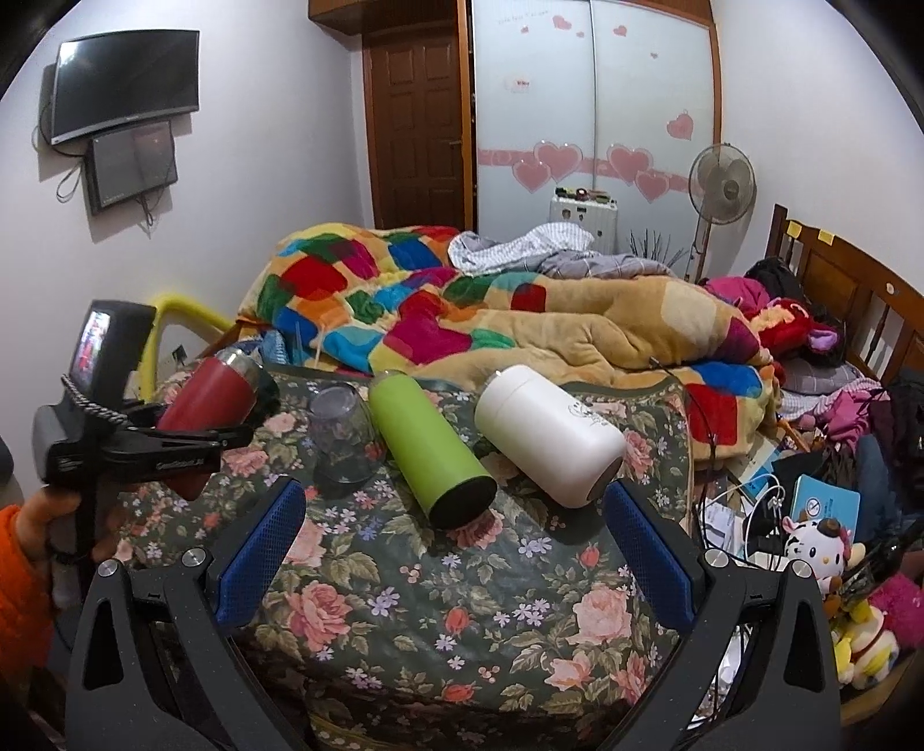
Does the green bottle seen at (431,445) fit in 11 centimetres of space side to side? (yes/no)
yes

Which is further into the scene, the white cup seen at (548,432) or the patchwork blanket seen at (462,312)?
patchwork blanket

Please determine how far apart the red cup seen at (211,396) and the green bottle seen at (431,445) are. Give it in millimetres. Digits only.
191

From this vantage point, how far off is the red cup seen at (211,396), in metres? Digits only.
0.236

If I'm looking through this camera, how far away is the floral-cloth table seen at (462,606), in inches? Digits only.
9.7

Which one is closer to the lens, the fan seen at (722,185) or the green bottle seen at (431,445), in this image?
green bottle

